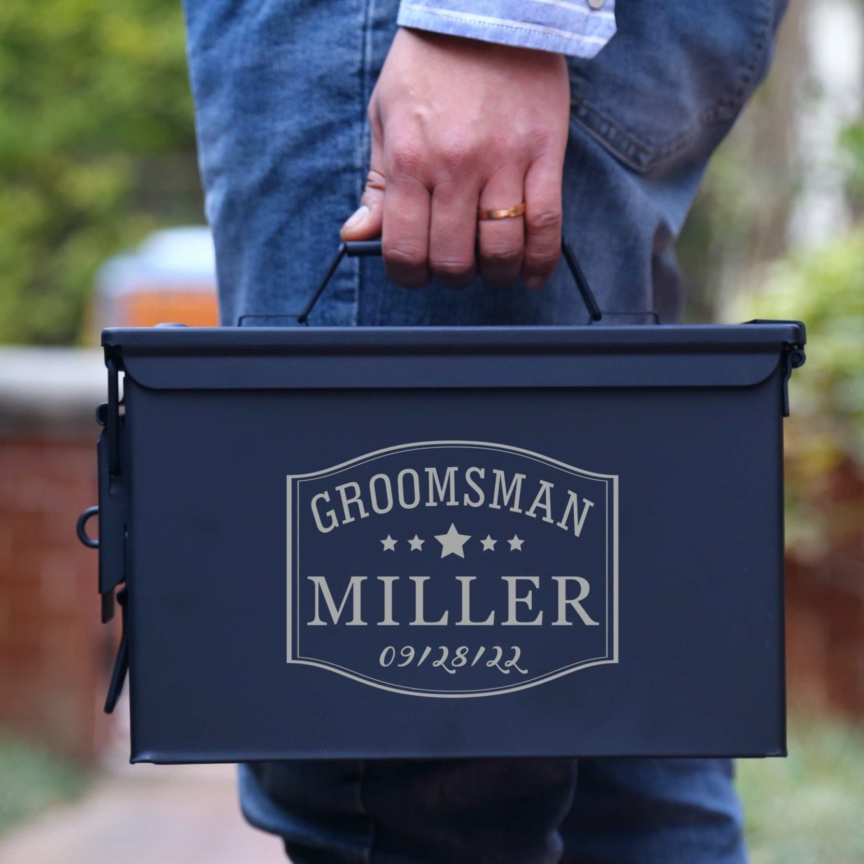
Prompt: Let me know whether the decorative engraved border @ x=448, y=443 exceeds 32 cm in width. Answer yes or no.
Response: No

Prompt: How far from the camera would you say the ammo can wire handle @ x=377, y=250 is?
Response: 86.4 cm

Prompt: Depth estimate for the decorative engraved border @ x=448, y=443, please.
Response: 85.8 cm

